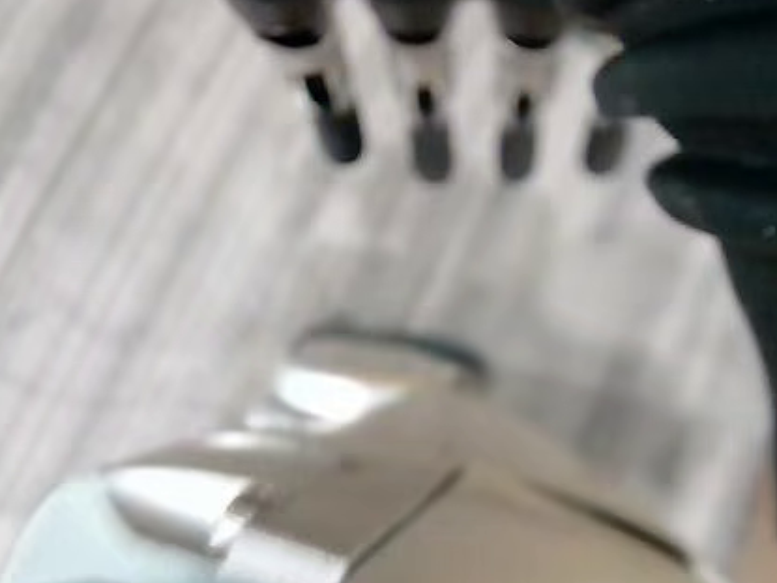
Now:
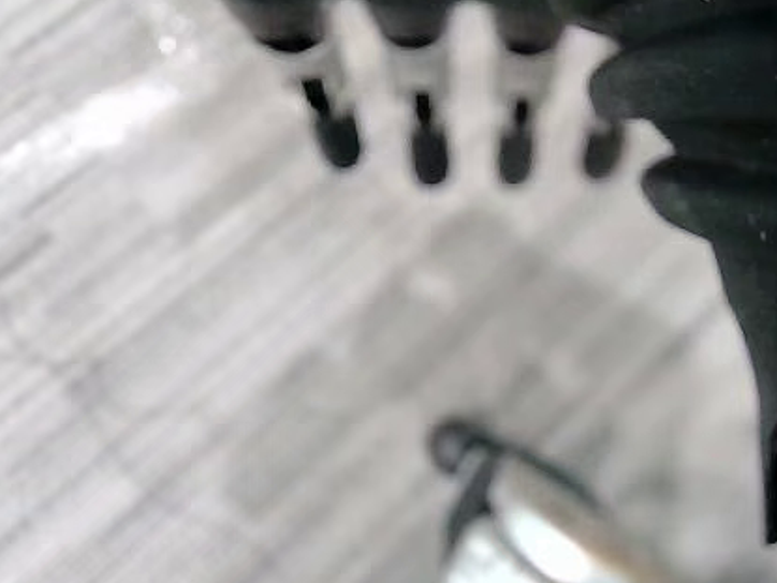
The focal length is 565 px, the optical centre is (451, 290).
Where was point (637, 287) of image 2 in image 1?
hidden
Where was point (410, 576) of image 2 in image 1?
hidden
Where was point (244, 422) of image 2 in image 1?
[91, 413]
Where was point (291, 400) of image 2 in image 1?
[131, 373]
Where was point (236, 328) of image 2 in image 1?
[42, 325]
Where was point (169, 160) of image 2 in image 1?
out of view
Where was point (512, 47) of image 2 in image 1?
on the gripper
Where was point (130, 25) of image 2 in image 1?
out of view
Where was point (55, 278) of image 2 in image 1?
out of view
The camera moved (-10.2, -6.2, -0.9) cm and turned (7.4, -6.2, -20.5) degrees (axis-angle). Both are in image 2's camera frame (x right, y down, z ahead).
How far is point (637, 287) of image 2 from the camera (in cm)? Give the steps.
Same point in image 1: hidden, so can't triangulate
Depth ≈ 58.9 cm
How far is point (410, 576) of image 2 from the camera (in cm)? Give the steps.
Same point in image 1: hidden, so can't triangulate
Depth ≈ 53.9 cm
